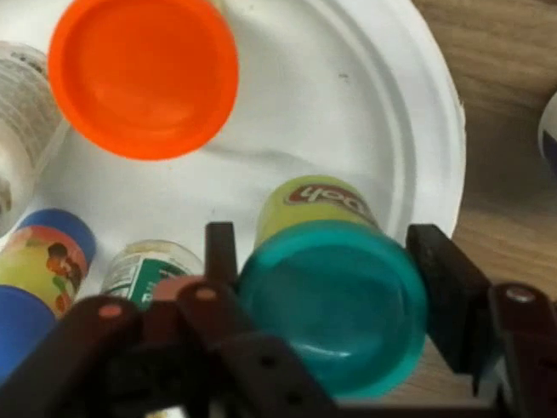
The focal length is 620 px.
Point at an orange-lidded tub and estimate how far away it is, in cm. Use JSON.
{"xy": [144, 65], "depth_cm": 16.5}
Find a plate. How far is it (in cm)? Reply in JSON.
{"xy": [309, 88], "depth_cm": 21.8}
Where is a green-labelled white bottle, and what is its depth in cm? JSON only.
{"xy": [152, 266], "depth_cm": 23.8}
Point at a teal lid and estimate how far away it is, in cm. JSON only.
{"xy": [331, 312], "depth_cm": 16.0}
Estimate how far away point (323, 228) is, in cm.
15.5
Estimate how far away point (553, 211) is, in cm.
23.4
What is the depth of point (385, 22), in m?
0.19
